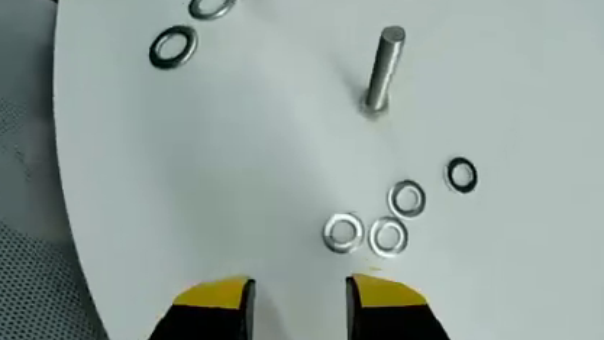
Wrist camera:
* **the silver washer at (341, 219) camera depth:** 0.140 metres
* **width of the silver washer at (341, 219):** 0.019 metres
